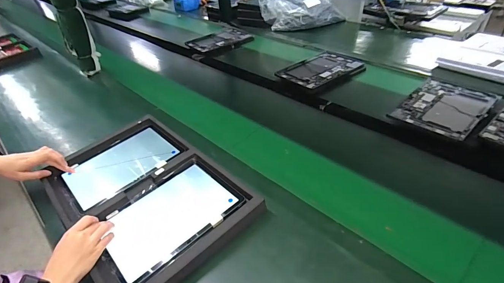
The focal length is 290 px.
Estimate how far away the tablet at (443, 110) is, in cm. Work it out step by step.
Opposite edges: (388, 116), (499, 98)
Real size ~ 28.5 cm
Size in the image = sqrt((499 - 388)**2 + (116 - 98)**2) = 112 px
Depth = focal length * real size / size in the image = 290 * 28.5 / 112 = 73.8 cm
